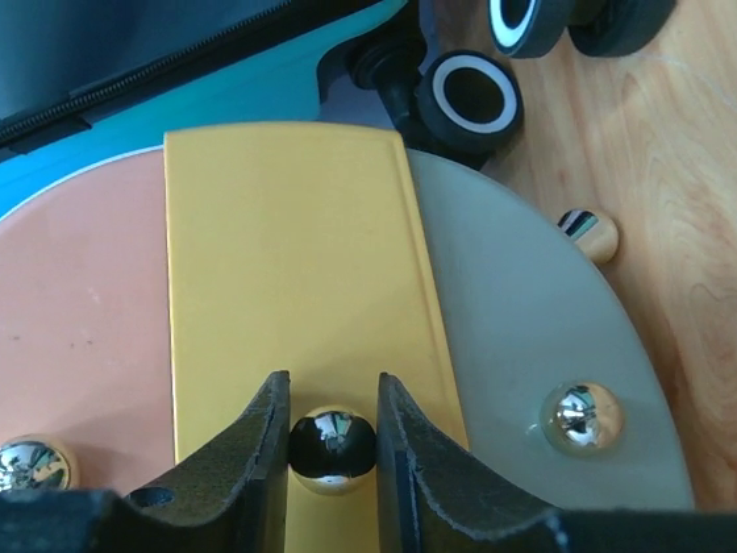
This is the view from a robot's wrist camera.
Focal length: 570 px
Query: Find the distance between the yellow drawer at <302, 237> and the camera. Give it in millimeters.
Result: 176 mm
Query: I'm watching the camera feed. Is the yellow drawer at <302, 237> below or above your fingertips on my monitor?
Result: Above
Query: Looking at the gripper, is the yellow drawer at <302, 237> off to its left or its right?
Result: Left
